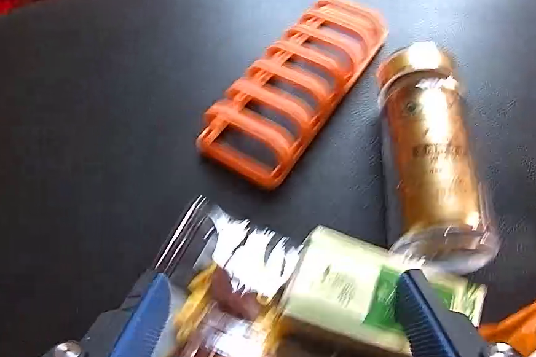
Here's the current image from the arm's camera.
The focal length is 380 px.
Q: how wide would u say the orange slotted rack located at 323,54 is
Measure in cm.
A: 4.9 centimetres
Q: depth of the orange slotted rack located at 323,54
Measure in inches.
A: 7.9 inches
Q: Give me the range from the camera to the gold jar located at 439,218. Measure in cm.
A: 13.8 centimetres
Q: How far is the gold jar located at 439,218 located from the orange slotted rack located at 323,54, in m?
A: 0.110 metres
